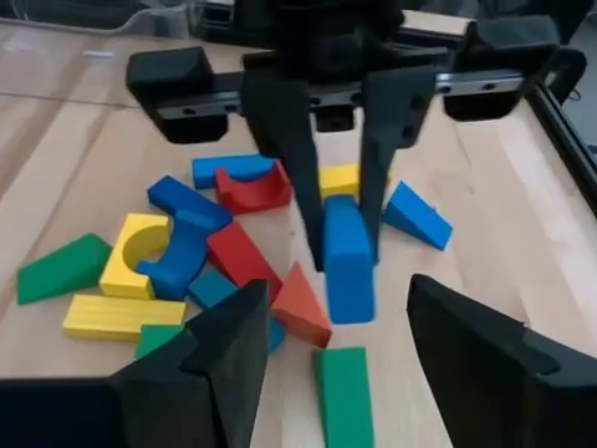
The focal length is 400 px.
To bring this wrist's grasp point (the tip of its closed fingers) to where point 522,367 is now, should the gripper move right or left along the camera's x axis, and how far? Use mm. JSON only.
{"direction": "right", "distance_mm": 23}

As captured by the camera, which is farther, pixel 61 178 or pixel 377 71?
pixel 61 178

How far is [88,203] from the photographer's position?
329mm

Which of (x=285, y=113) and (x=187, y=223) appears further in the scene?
(x=187, y=223)

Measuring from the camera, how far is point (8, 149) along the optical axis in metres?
0.357

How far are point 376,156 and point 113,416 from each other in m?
0.147

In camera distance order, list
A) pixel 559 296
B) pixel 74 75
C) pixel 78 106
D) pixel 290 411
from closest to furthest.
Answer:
pixel 290 411
pixel 559 296
pixel 78 106
pixel 74 75

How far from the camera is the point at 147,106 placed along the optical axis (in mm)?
185

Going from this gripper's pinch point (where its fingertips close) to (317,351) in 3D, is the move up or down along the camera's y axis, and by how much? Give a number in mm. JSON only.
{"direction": "down", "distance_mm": 63}

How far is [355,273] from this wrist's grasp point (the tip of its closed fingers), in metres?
0.013

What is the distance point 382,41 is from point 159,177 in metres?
0.244

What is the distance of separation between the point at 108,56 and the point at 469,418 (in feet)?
1.722

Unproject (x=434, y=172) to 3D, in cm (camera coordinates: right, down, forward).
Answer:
(13.8, -5.2, 40.6)

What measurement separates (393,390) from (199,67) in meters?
0.222

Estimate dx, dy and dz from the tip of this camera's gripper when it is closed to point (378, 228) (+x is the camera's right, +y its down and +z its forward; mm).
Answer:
(20, -17, 55)

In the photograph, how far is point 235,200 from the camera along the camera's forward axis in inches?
13.10

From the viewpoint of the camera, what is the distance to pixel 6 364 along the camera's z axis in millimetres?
244

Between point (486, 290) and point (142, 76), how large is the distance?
287 millimetres

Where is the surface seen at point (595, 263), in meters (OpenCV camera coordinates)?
(0.263, 0.035, 0.350)

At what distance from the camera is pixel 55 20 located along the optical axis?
19.95 inches

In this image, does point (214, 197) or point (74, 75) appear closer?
point (214, 197)

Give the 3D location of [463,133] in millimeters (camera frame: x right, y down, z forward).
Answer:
(188, -103, 457)

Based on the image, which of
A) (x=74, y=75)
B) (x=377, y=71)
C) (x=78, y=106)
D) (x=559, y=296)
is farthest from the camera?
(x=74, y=75)

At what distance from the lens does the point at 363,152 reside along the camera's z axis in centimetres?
16.7

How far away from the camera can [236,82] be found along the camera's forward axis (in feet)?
0.625

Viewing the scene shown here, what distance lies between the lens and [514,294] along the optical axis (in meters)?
0.320

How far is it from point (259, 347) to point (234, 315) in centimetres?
1.9
